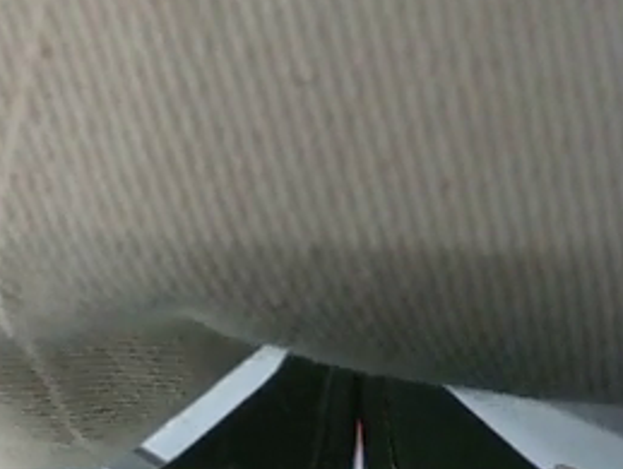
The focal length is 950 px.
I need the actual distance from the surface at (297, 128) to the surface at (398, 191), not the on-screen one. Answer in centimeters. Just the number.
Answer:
0.6
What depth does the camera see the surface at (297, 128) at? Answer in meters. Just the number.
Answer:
0.042
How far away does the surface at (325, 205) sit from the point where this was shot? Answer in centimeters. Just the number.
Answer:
4.4
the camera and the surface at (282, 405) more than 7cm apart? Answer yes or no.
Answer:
yes
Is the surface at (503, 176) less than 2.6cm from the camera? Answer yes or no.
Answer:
no
